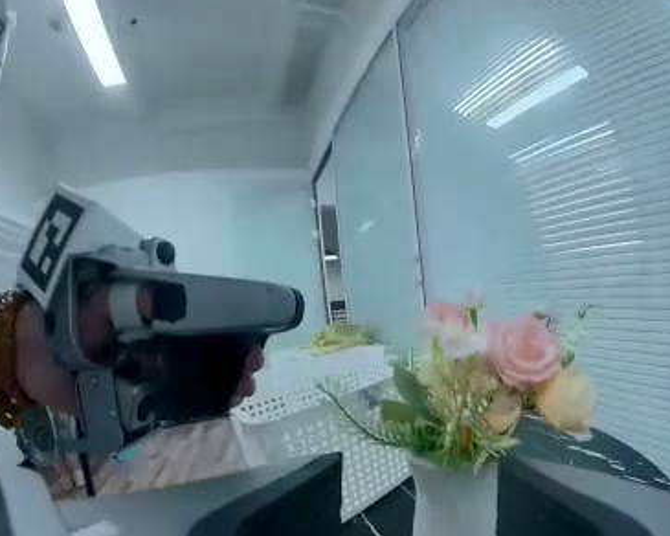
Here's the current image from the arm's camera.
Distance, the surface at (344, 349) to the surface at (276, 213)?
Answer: approximately 2.18 metres
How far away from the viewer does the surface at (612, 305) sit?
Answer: approximately 0.40 metres
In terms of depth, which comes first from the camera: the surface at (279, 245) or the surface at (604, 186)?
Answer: the surface at (604, 186)
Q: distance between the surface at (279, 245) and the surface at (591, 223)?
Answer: approximately 3.02 metres
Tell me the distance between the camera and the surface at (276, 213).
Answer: approximately 3.27 metres
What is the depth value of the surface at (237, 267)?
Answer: approximately 3.13 metres
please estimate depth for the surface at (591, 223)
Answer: approximately 0.45 metres
